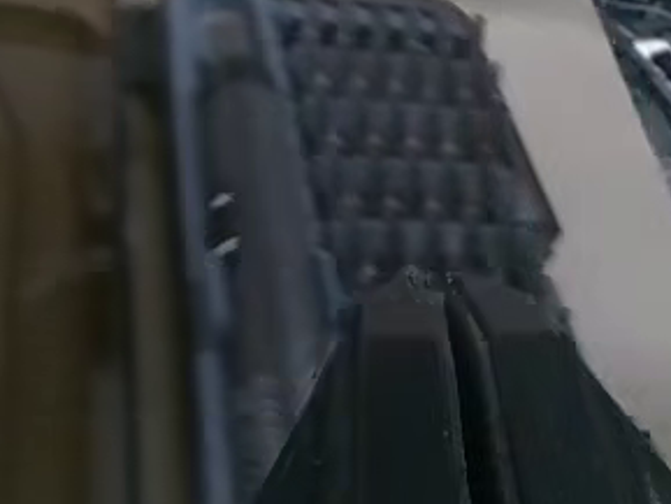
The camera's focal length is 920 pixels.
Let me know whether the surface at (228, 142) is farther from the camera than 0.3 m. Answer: nope
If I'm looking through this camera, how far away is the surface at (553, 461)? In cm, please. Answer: approx. 6.5 cm
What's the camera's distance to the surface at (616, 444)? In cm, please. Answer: approx. 6.8 cm
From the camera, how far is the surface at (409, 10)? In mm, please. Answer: approx. 216 mm
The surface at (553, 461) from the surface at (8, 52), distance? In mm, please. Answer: approx. 154 mm
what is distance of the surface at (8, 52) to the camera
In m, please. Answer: approx. 0.184 m
